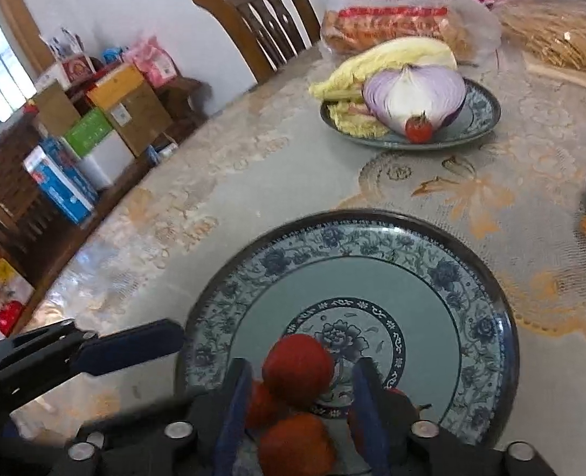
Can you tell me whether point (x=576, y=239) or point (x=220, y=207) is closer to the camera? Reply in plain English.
Weighing point (x=576, y=239) against point (x=220, y=207) for camera distance, the nearer is point (x=576, y=239).

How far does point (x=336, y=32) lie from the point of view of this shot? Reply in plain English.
Seen from the camera, point (x=336, y=32) lies at a depth of 44.7 cm.

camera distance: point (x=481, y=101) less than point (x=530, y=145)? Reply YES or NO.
NO

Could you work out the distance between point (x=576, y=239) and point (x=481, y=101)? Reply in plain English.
The vector from point (x=576, y=239) to point (x=481, y=101) has a length of 17.4 cm.

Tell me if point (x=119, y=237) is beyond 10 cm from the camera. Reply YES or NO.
YES

